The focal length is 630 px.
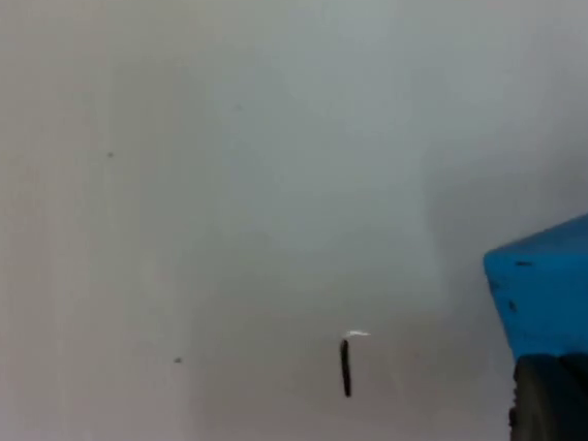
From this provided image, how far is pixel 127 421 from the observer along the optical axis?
13.0 cm

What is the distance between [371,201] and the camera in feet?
0.474

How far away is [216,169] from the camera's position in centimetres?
13.9

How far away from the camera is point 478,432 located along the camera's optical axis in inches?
5.66

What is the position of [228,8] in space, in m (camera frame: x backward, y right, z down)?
(-0.143, -0.014, -0.047)

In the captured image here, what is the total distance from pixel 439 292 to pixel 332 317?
26 millimetres

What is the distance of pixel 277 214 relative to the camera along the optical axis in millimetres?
140

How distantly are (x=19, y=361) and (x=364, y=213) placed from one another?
0.256ft

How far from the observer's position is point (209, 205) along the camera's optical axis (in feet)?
0.451

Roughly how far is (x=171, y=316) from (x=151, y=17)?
2.55 inches

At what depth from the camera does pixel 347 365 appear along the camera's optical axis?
0.458ft

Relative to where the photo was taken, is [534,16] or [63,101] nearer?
[63,101]

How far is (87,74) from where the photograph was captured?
13.6cm

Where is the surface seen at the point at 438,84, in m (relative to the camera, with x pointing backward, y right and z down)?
(-0.151, 0.034, -0.032)

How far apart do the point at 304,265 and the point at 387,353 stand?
0.027 metres

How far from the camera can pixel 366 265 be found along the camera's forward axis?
143 mm

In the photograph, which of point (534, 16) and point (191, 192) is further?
point (534, 16)

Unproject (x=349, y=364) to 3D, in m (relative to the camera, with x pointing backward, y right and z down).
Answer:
(-0.140, 0.012, 0.032)

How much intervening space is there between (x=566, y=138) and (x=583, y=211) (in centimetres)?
1.8
